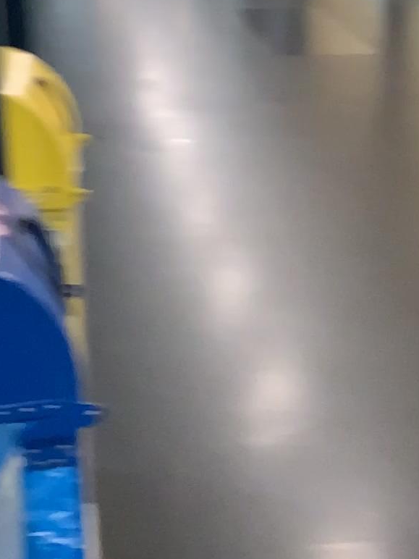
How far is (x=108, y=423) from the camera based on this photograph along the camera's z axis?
120 inches

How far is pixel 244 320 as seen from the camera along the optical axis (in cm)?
368

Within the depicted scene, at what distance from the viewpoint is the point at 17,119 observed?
1.89 m

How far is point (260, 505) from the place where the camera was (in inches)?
108

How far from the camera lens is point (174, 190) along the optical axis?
478cm

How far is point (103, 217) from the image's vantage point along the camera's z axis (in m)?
4.47

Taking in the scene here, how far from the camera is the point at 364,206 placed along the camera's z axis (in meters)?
4.59

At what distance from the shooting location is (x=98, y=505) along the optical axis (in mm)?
2673
